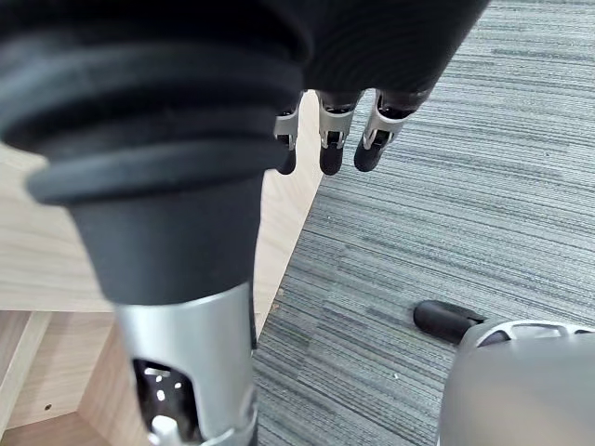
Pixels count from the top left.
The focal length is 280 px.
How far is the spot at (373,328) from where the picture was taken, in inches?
Roughly 23.0 in from the viewpoint.
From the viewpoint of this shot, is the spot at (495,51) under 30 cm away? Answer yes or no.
No.
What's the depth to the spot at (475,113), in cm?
Maybe 62.6 cm.
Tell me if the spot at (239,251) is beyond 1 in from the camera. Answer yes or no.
Yes.
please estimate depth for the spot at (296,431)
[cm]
The spot at (296,431) sits about 57.9 cm away.
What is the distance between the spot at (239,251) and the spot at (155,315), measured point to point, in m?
Around 0.022 m, point to point.
